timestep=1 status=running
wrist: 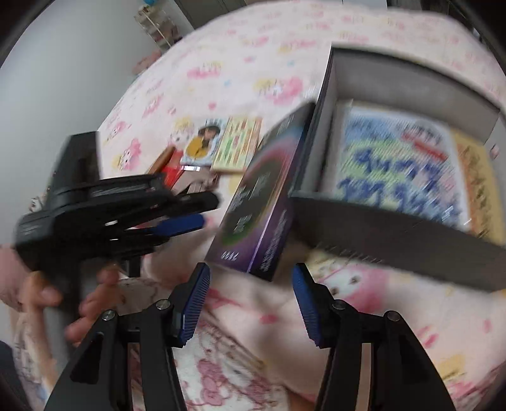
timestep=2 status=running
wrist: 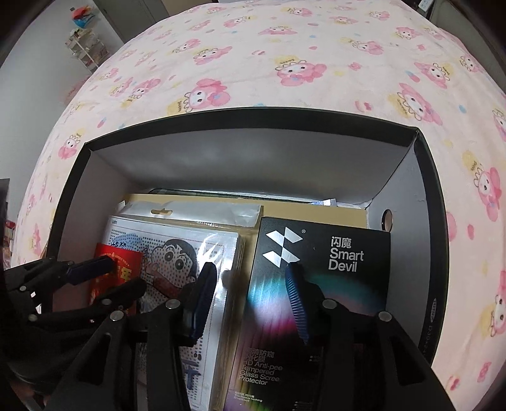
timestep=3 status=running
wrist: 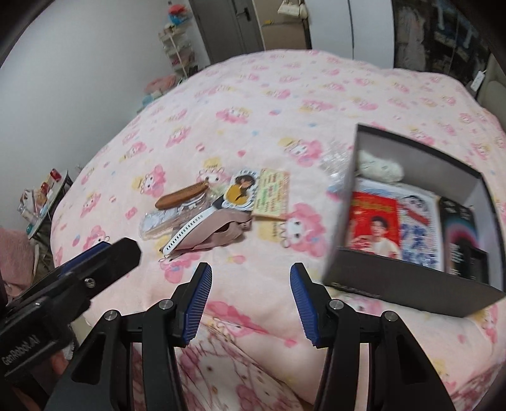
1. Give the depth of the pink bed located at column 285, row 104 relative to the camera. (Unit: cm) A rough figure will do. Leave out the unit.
50
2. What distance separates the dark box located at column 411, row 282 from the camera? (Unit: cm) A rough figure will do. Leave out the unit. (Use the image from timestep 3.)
14
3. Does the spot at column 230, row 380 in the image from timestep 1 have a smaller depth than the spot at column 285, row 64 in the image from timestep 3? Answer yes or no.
yes
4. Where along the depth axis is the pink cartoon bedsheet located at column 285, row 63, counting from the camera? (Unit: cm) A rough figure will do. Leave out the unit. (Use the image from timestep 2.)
24
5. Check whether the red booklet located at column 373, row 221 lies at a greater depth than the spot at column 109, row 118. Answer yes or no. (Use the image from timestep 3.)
no
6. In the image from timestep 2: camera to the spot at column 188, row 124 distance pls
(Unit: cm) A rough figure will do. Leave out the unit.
12
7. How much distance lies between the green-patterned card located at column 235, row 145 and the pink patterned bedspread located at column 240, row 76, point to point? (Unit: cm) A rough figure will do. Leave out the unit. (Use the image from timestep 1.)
21
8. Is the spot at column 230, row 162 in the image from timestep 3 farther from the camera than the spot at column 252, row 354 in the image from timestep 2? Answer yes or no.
yes
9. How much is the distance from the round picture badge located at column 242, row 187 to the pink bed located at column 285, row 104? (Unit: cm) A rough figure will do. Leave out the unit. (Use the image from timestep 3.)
34
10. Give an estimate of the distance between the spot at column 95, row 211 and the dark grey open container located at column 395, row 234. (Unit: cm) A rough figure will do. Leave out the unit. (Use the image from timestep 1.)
17
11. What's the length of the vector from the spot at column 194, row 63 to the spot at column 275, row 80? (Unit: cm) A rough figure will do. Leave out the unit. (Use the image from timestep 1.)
25
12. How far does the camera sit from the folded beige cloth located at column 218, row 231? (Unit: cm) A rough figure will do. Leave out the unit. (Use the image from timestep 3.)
29
